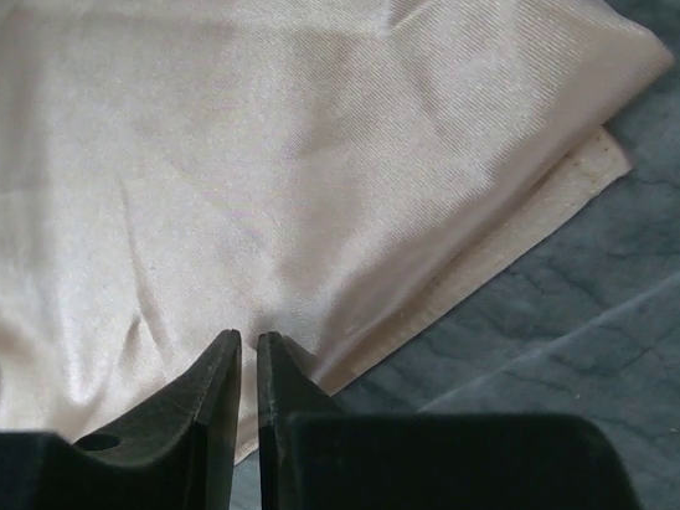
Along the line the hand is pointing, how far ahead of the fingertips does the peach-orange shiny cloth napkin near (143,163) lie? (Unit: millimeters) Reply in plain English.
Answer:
Along the tool axis, the peach-orange shiny cloth napkin near (143,163) sits beyond the tool tip by 49 millimeters.
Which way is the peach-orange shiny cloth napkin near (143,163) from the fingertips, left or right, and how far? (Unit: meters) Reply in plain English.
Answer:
The left/right displacement of the peach-orange shiny cloth napkin near (143,163) relative to the tool tip is 0.033 meters to the left.
